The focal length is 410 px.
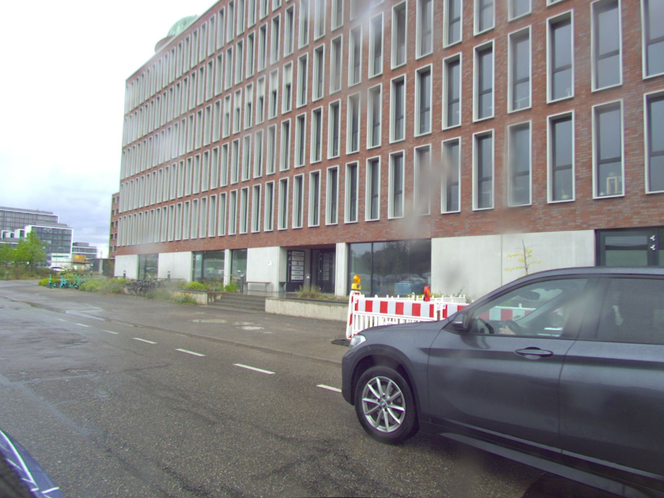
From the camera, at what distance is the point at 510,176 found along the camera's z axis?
14.7 meters

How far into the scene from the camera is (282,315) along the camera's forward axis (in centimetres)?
1602

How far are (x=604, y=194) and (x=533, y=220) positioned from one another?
2.23 m

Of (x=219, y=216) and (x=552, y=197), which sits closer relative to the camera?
(x=552, y=197)

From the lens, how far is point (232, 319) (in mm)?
14467

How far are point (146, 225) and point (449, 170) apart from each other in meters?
30.8

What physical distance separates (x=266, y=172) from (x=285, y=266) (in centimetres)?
576

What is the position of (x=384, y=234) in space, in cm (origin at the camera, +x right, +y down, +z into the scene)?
(240, -64, 1860)

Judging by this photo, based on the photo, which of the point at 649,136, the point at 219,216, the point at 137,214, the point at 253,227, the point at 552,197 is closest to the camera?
the point at 649,136

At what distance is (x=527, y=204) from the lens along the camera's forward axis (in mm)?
14213

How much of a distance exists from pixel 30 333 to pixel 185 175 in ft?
84.1

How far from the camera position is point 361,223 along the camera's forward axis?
19629 mm

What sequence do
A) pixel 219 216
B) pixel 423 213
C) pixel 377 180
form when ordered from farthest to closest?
pixel 219 216 → pixel 377 180 → pixel 423 213

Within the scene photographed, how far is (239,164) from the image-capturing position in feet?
91.1

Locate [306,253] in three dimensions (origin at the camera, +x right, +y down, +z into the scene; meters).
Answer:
(-1.57, 0.29, 25.55)

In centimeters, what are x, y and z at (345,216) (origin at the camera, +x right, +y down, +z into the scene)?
(66, -156, 2033)

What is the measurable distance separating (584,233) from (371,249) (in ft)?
35.4

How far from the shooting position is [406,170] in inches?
706

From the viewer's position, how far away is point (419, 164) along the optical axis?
17788 millimetres

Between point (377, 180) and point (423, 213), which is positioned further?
point (377, 180)

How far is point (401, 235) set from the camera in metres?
18.0

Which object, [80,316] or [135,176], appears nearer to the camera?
[80,316]

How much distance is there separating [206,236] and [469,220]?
806 inches
